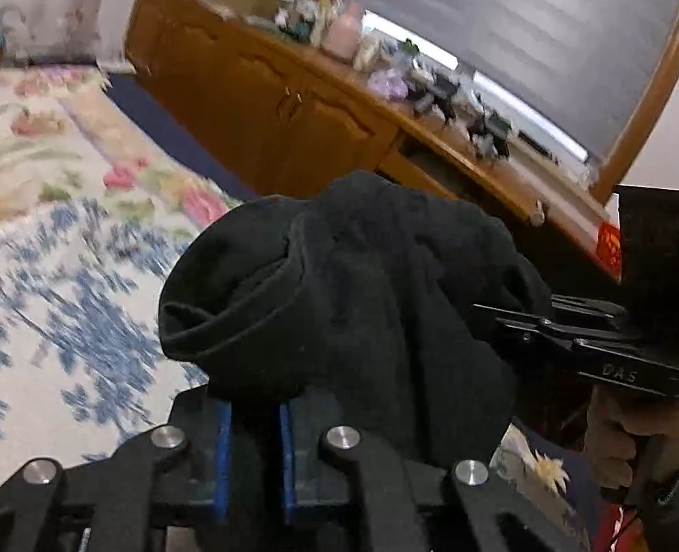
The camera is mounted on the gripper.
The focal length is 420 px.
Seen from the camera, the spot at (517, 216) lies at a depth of 109.9 centimetres.
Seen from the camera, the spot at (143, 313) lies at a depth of 25.0 centimetres.
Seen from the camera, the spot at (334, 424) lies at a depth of 9.5 centimetres.
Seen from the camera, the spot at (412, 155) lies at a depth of 126.8 centimetres.
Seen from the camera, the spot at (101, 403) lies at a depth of 19.2 centimetres.
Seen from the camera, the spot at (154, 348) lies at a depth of 23.6 centimetres.
